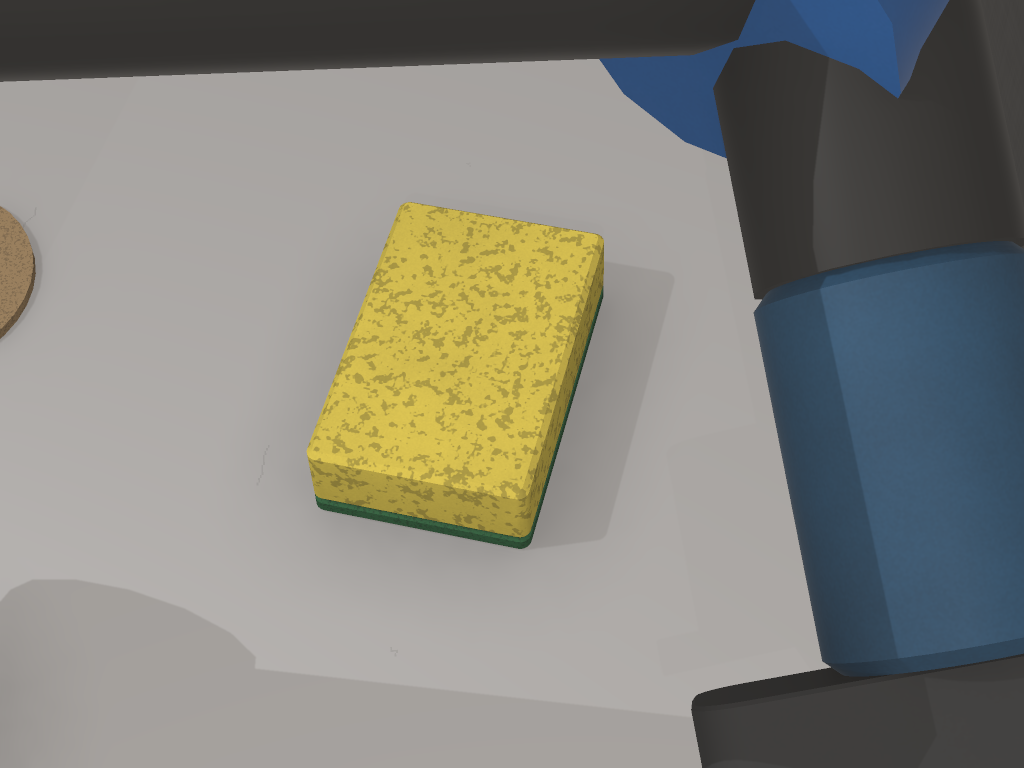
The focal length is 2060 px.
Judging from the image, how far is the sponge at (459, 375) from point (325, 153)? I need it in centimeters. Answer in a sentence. From the sponge at (459, 375) to point (325, 153) it is 14.5 cm.
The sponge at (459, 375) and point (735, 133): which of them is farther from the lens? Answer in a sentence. Comparing how far the sponge at (459, 375) and point (735, 133) are from the camera, the farther is the sponge at (459, 375).
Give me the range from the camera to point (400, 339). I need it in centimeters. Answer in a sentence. The distance from the camera to point (400, 339) comes out to 68.2 cm.
